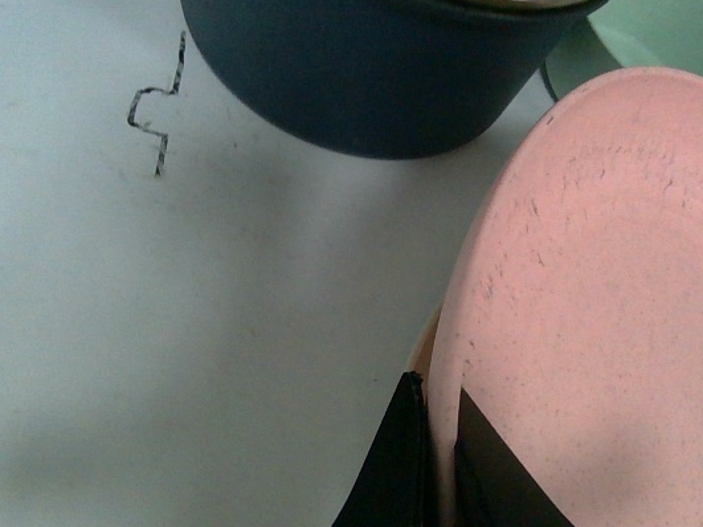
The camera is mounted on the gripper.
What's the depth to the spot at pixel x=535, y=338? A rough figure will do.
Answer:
13 centimeters
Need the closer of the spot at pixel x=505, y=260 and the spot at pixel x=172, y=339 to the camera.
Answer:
the spot at pixel x=505, y=260
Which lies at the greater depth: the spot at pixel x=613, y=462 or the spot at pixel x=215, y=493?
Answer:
the spot at pixel x=215, y=493
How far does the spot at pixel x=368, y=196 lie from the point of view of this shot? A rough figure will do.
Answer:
22 centimeters
